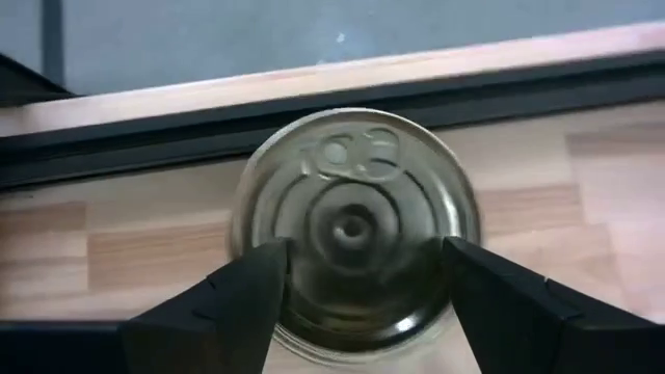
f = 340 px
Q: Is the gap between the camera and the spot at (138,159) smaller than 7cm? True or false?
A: false
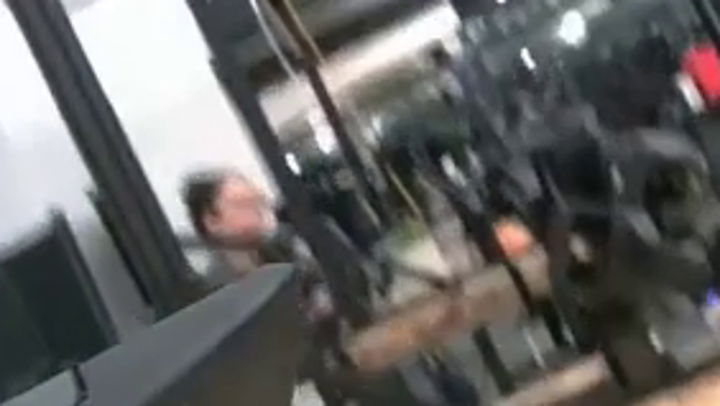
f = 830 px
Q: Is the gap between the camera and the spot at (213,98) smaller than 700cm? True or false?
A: true
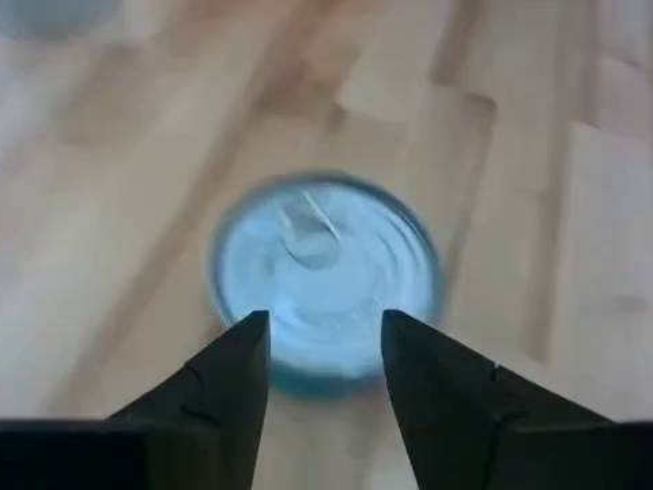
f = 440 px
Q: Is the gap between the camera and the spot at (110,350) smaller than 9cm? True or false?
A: false
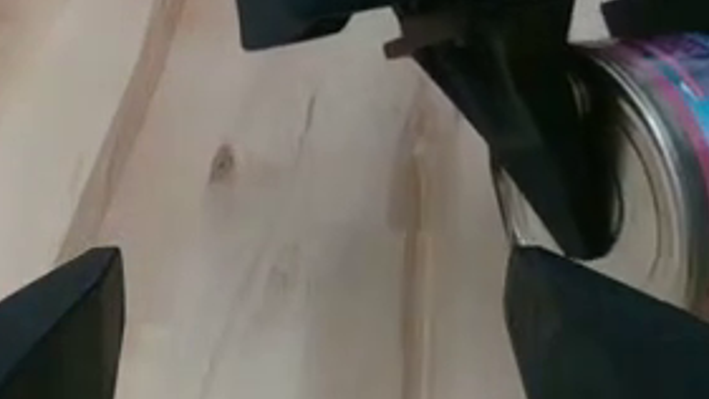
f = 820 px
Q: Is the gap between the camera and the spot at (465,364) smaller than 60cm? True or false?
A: true
